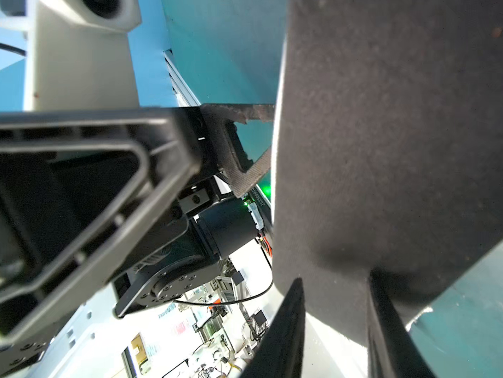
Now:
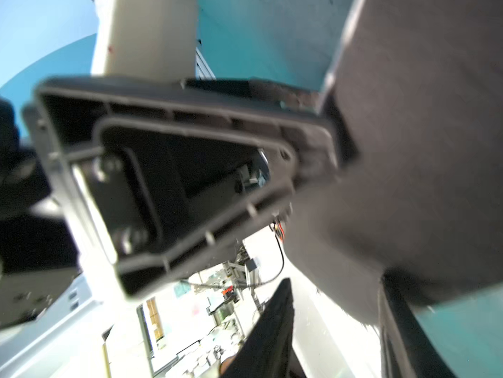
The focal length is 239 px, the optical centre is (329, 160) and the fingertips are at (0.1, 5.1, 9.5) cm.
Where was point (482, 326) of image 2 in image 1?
[466, 327]
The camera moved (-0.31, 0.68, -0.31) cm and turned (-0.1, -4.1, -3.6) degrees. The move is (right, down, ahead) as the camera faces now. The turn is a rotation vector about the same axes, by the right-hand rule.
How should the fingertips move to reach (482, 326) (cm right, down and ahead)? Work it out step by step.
In image 1: (466, 327)
Lens distortion: small
Without the rotation = (466, 327) rotated by (0.1, 4.1, 3.6) degrees = (478, 343)
Disparity in y = 343 - 326 = 17 px
Pixels from centre = 343 - 160 = 183 px
Depth = (focal length * move down - pixels from centre * move ahead) / disparity = (239 * 0.68 - 183 * (-0.31)) / 17 = (162.52 - (-56.73)) / 17 = 219.25 / 17 = 12.9 cm
Right of the camera ≈ 8.3 cm
Down from the camera ≈ 8.4 cm
Offset = (right, down, depth) - fingertips = (8.3, 8.4, 12.9) - (0.1, 5.1, 9.5) = (8.2, 3.3, 3.4) cm
If I closed now, would that point be between the fingertips? no
